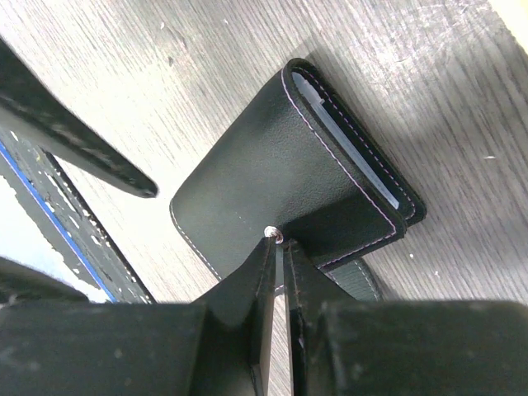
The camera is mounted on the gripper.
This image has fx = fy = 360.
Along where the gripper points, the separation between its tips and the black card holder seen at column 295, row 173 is 1.0cm.
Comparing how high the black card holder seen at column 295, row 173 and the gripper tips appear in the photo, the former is higher.
